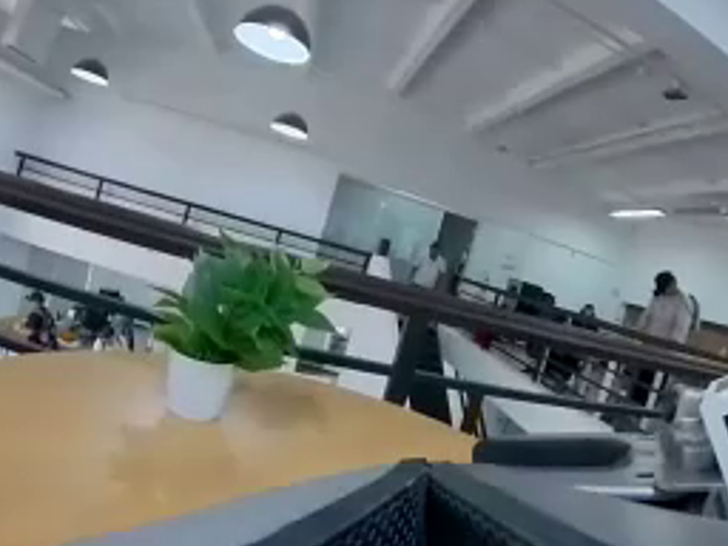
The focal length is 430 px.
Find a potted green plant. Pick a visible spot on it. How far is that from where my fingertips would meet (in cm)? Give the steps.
Where the fingertips would meet: pixel (453, 448), depth ≈ 11.0 cm
Potted green plant: pixel (231, 331), depth ≈ 57.3 cm
Ahead = object depth - fingertip depth = 57.3 - 11.0 = 46.3 cm
Right of the fingertips ≈ -28.0 cm
Down from the fingertips ≈ 6.0 cm
Distance = sqrt(ahead^2 + right^2 + down^2) = sqrt(46.3^2 + (-28.0)^2 + 6.0^2) = 54.4 cm
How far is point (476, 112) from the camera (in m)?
6.525
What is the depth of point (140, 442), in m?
0.464
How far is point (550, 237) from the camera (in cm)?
739.4
